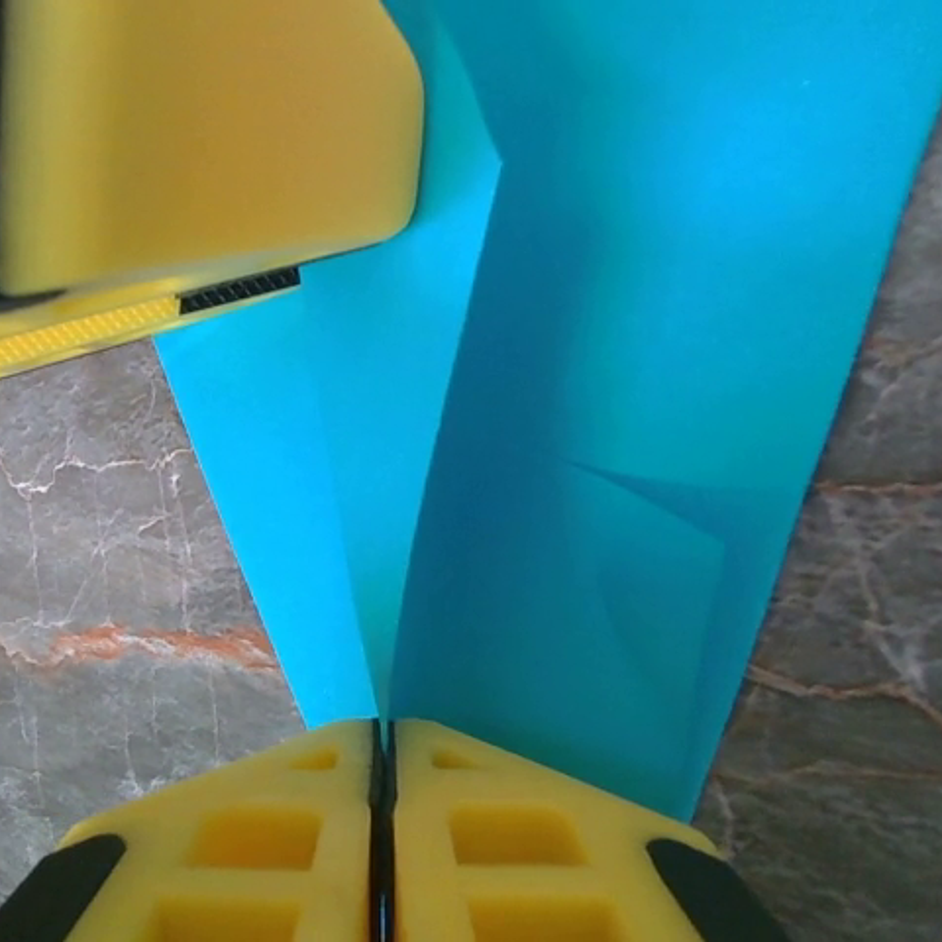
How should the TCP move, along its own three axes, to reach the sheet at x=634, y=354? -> Right: 2.5 cm, then up: 4.8 cm, then forward: 0.7 cm.
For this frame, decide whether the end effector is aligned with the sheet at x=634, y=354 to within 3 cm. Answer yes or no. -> No.
